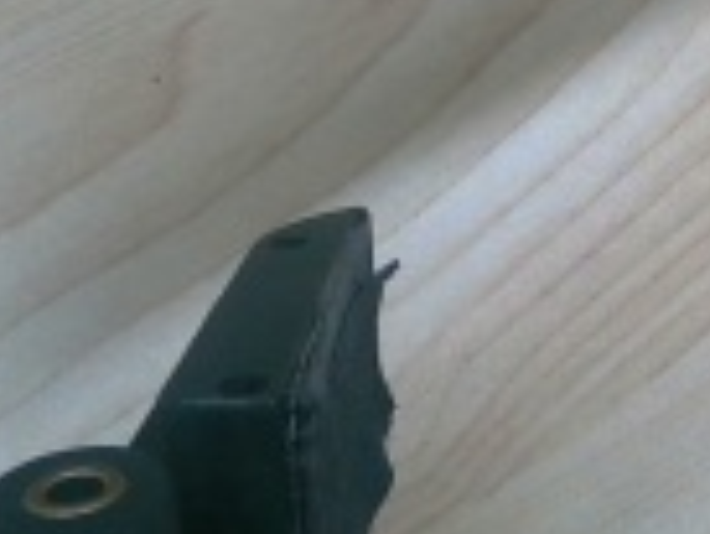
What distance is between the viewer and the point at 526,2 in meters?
0.182

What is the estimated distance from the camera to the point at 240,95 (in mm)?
176

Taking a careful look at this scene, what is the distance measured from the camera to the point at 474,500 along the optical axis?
15.4 centimetres

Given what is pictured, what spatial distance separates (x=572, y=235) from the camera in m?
0.168

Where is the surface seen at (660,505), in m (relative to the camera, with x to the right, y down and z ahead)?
(0.043, 0.034, 0.154)

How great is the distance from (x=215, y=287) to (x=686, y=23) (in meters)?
0.087

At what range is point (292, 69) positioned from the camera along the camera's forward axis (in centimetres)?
17.7

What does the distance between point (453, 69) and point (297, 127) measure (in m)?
0.026

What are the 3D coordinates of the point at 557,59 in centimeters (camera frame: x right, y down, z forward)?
(3.2, -3.3, 17.8)

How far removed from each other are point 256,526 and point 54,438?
0.083m

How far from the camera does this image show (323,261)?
0.104 meters

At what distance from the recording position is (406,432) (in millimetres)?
158

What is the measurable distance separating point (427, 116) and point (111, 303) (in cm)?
5.4

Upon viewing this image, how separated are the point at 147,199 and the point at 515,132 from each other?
0.182ft

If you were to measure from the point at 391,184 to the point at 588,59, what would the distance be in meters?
0.038

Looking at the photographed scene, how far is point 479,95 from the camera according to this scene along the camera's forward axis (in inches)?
6.92

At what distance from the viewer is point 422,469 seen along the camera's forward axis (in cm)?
15.6

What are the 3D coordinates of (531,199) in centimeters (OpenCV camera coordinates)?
(2.7, -1.0, 17.0)
